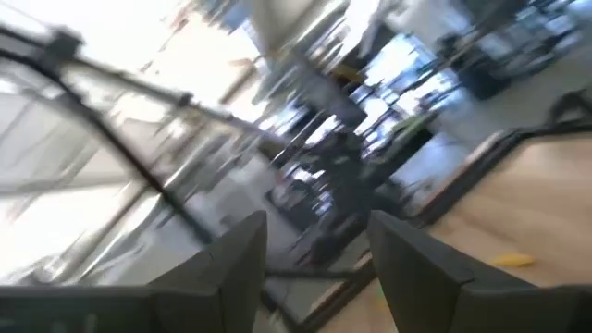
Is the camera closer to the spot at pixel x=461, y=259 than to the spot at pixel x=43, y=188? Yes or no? Yes
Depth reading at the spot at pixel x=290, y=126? 15.3 feet
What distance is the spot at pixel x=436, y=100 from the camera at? 14.1 feet
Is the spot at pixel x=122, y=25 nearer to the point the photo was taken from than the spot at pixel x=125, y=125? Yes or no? Yes
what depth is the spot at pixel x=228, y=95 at 13.8 feet
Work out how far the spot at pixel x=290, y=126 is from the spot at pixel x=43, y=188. 10.2 feet
